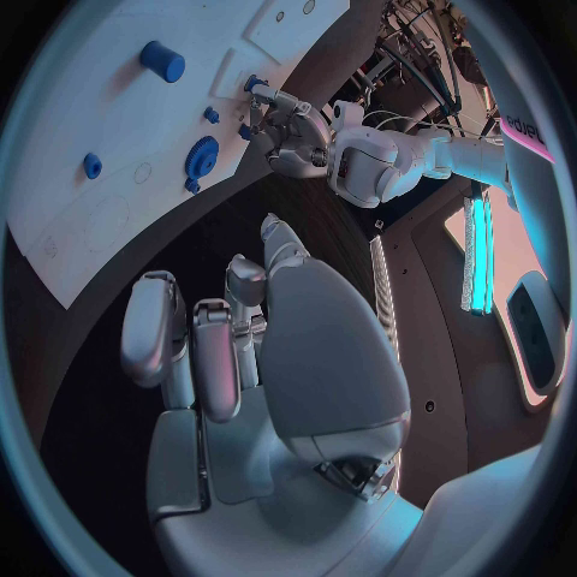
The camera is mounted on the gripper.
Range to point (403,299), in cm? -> Around 157.0 centimetres.
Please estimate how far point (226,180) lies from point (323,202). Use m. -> Around 1.720 metres.
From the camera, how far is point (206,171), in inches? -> Around 8.3 inches.
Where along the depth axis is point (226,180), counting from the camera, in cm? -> Around 36.4 centimetres.
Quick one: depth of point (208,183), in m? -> Around 0.283 metres.
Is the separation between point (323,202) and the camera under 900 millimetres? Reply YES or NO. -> NO.
